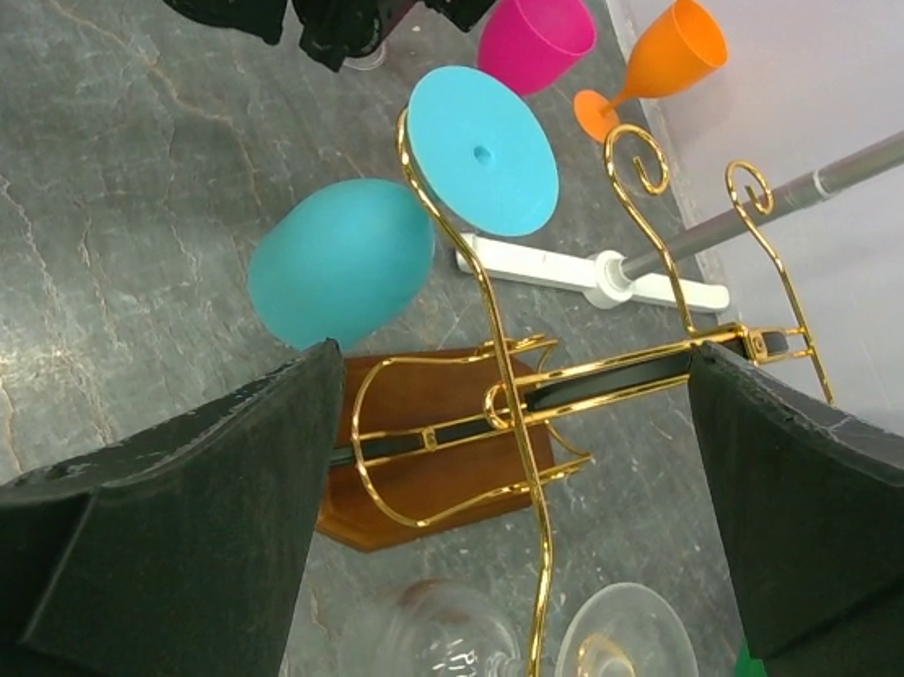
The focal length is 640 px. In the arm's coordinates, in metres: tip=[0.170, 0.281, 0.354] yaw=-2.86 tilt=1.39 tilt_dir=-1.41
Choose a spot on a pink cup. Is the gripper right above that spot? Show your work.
Pink cup: pixel (523, 46)
Where the gripper would land: (212, 514)
Gap right in the image ≈ 0.134 m
Gap up in the image ≈ 0.351 m
Image right, in the arm's axes = (cos(yaw), sin(yaw)) = (cos(-2.86), sin(-2.86)) = (-0.961, -0.278)
Image up, in the arm's axes = (-sin(yaw), cos(yaw)) = (0.278, -0.961)
Move = gap right × image right + gap up × image up = 0.134 × (-0.961, -0.278) + 0.351 × (0.278, -0.961) = (-0.031, -0.375) m
Goal = tip + move = (0.170, 0.281) + (-0.031, -0.375) = (0.139, -0.094) m
Length of the move = √((-0.031)² + (-0.375)²) = 0.376 m
Lined up (within 0.02 m)? 0.376 ≥ 0.02, so no
